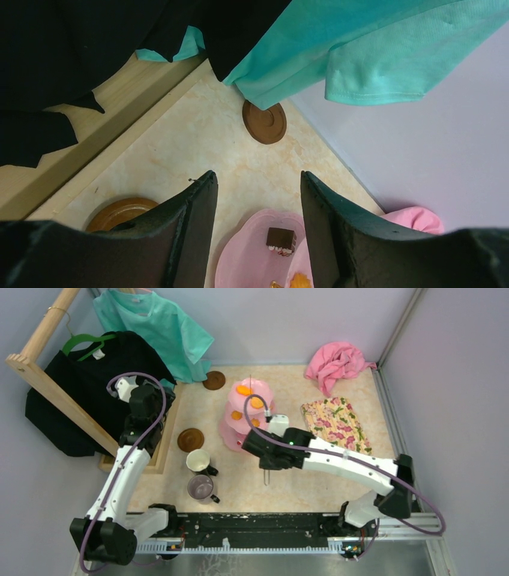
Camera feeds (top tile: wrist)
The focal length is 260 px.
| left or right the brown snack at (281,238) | Right |
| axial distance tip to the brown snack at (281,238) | 85 mm |
